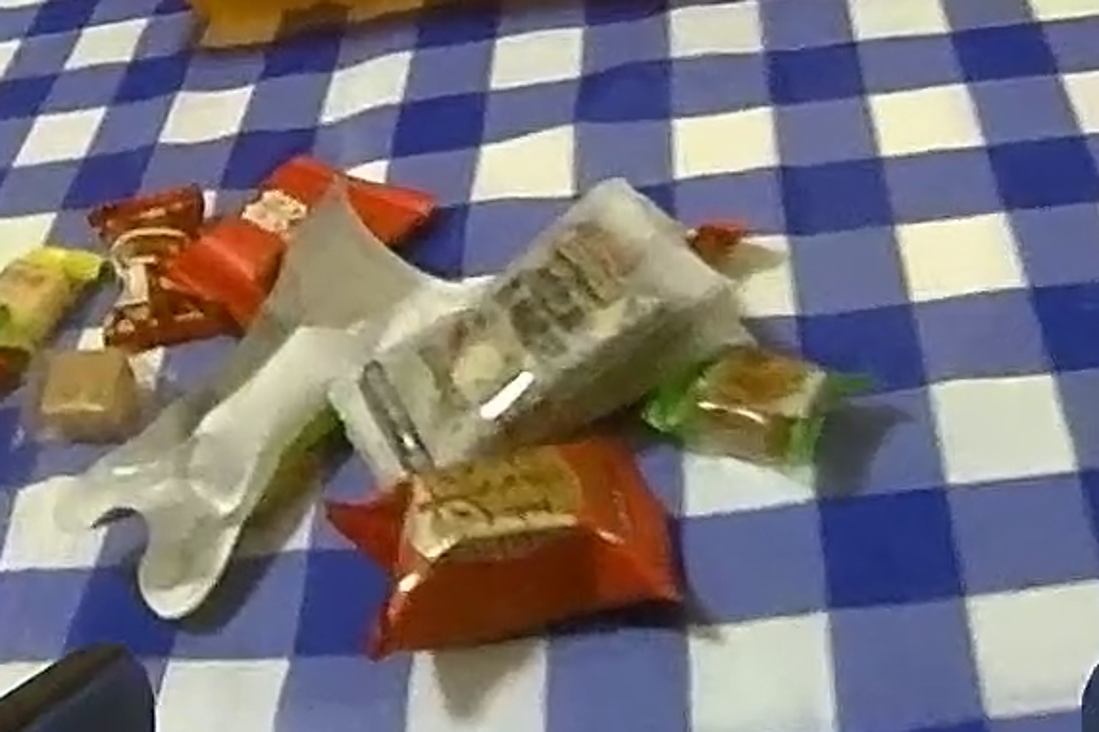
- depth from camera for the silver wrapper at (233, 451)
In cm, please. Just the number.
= 31.0
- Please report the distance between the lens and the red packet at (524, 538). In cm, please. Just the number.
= 26.5
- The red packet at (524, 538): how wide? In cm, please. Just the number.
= 3.6
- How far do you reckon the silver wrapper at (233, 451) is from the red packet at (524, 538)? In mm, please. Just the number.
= 82
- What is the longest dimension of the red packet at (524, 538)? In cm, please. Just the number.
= 5.6
